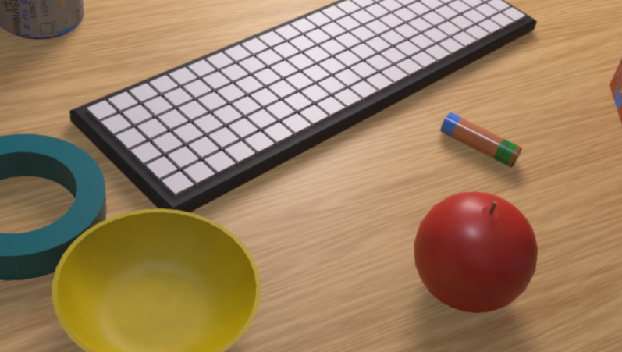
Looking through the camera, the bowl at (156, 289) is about 55.6 cm away.
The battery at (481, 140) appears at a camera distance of 69.2 cm.
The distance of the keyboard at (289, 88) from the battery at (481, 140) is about 16.0 cm.
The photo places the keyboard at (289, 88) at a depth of 70.2 cm.
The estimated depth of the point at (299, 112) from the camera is 68.7 cm.
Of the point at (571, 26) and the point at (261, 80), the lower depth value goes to the point at (261, 80).
